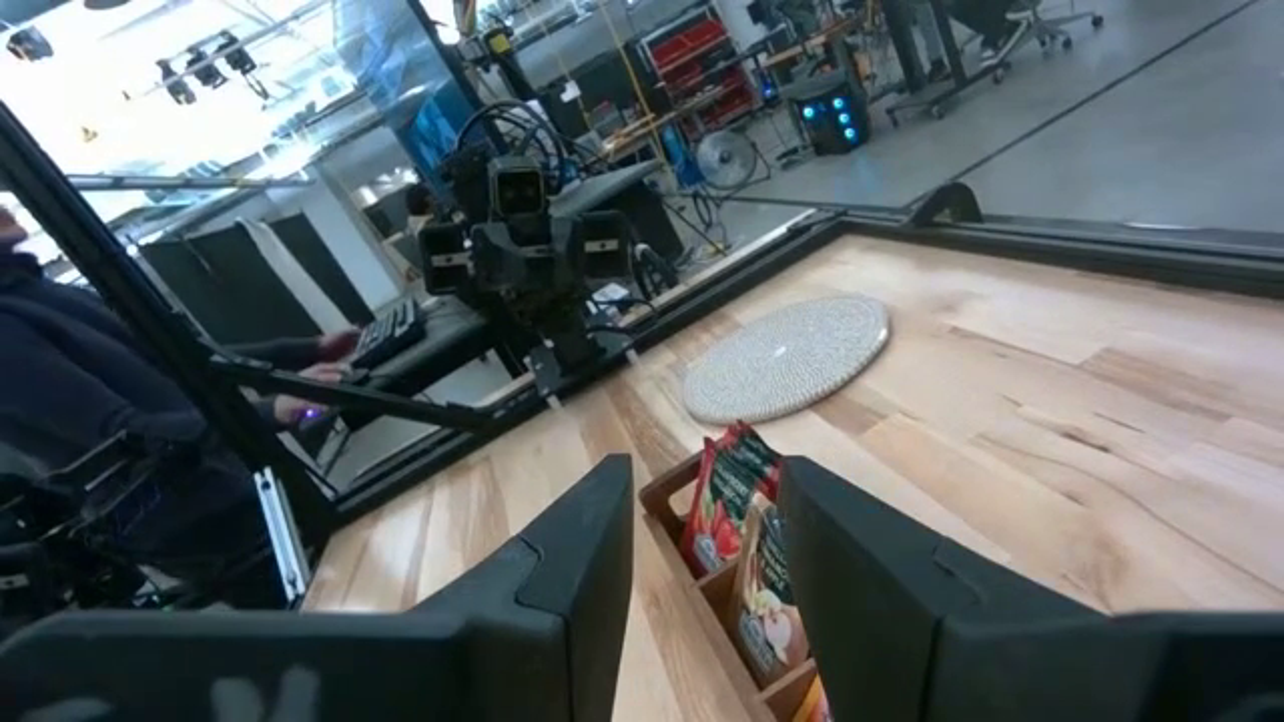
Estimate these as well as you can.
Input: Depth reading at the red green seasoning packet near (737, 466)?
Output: 35.8 cm
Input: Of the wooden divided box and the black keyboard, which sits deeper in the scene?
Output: the black keyboard
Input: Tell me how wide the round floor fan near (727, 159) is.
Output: 44.7 cm
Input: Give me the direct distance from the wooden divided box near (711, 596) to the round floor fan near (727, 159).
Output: 485.2 cm
